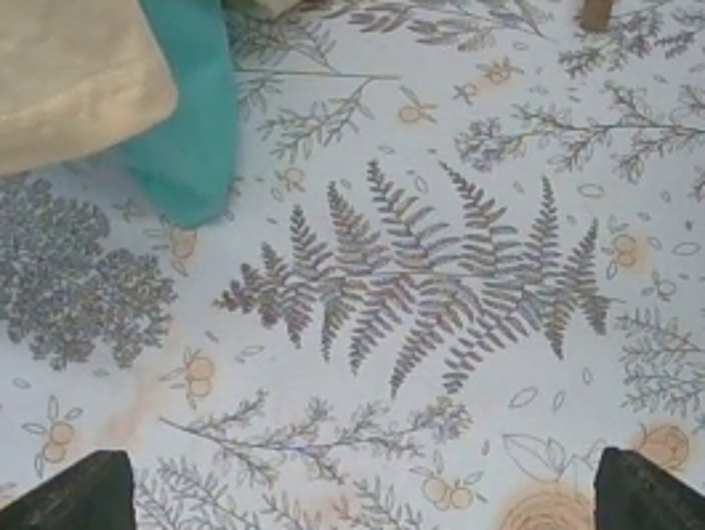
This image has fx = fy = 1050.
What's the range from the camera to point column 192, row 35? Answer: ~42.2 centimetres.
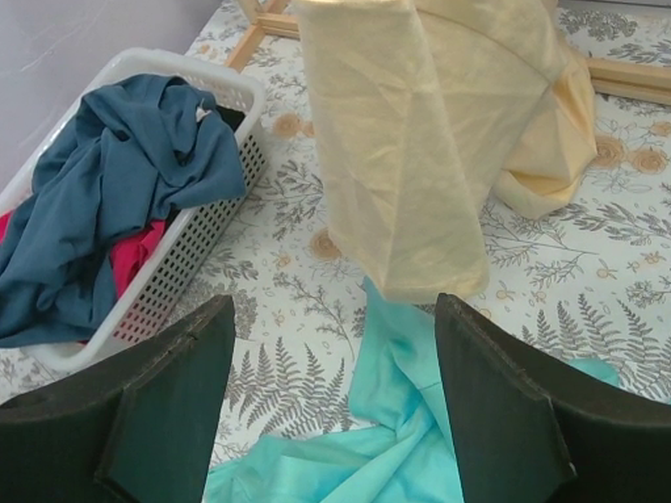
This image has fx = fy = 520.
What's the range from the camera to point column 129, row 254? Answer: ~47.6 centimetres.
